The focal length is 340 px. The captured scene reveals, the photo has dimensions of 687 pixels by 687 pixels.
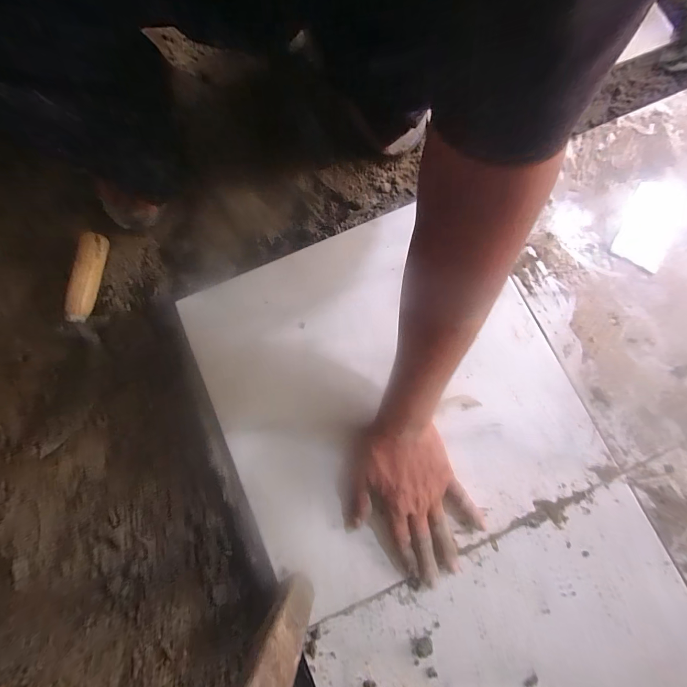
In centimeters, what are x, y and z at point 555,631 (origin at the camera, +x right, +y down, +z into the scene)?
(22.1, 30.1, 35.1)

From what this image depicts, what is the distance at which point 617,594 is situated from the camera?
35.5 cm

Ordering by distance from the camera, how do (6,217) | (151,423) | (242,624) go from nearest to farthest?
(242,624)
(151,423)
(6,217)

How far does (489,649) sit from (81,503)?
20.32 inches

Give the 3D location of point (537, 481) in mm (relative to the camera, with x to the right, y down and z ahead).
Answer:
(218, 155, 378)

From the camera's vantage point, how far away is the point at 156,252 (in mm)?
494

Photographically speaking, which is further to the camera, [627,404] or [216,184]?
[216,184]

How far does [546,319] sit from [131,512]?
0.582 meters

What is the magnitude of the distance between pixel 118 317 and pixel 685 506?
73.4 cm

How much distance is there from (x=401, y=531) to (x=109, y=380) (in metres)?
0.424

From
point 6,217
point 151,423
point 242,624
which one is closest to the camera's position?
point 242,624

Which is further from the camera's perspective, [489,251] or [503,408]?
[503,408]

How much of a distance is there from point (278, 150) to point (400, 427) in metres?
0.446

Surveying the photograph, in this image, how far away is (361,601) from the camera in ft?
1.184

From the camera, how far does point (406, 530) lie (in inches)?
13.88

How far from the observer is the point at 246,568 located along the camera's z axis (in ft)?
1.292

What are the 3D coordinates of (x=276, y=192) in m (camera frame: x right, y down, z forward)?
(-0.100, -0.225, 0.501)

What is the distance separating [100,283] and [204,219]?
171mm

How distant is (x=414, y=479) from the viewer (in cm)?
34.6

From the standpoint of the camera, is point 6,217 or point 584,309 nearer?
point 584,309

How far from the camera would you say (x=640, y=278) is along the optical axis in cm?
42.5

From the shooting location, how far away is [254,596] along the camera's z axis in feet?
1.270

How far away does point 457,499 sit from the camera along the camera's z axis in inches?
14.06
